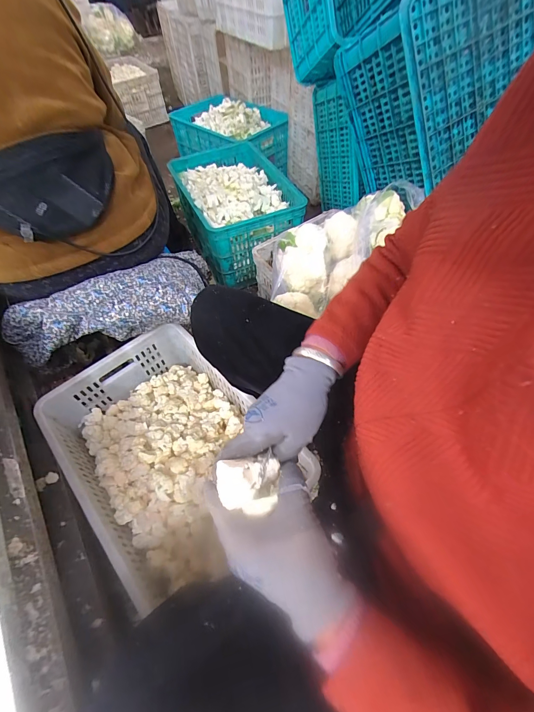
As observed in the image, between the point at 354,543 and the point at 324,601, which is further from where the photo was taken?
the point at 354,543

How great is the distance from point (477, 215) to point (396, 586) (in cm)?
31.0

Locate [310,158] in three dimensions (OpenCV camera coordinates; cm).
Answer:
(18.6, -84.1, 134.7)

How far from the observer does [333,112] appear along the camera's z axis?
102.4 centimetres

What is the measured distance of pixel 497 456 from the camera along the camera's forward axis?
0.528 ft

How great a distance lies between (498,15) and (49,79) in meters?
0.922

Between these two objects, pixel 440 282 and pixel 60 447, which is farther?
pixel 60 447

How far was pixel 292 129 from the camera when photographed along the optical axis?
1.385 metres

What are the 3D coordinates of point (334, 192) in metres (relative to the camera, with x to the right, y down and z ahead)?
(0.255, -0.613, 1.188)

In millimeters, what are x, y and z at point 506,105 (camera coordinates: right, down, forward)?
(119, -125, 158)

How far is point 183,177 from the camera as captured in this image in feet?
4.191

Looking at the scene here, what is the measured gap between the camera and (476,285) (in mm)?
185

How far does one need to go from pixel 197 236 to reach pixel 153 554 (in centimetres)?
100.9

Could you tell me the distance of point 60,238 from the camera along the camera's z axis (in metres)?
0.604

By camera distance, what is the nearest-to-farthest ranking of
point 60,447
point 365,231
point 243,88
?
1. point 60,447
2. point 365,231
3. point 243,88

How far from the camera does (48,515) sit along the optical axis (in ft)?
1.829

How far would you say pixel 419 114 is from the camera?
70.6 cm

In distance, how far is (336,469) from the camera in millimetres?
392

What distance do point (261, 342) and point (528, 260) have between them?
0.367m

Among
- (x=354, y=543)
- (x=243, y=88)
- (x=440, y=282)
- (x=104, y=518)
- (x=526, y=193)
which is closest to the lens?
(x=526, y=193)

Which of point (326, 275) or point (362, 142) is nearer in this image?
point (326, 275)

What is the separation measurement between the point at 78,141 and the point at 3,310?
39.3 cm

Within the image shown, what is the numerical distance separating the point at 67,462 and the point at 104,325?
27.5 cm
